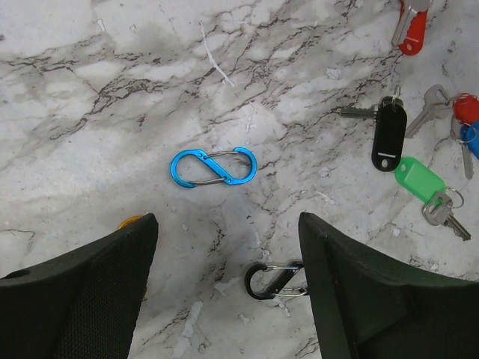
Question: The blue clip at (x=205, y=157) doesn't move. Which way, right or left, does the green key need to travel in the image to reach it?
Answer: left

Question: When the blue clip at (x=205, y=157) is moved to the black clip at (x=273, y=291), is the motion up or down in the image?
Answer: down

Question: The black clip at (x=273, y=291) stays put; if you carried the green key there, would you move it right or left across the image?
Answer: left

